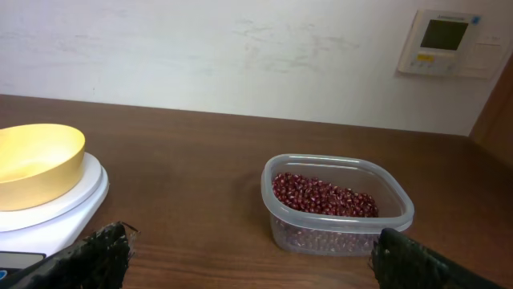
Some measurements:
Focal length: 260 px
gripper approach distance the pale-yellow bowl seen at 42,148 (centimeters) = 22.3
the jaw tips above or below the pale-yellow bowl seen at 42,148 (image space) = below
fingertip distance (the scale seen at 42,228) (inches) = 11.0
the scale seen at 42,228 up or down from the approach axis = down
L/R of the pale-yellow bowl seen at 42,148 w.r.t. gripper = left
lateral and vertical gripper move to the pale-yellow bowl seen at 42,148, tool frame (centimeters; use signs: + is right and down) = -27.2, 7.0
